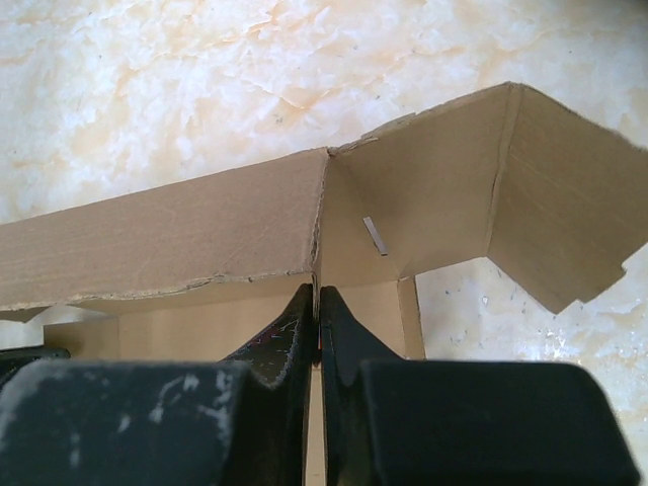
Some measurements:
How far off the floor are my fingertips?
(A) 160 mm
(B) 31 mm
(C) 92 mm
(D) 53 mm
A
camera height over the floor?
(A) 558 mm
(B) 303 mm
B
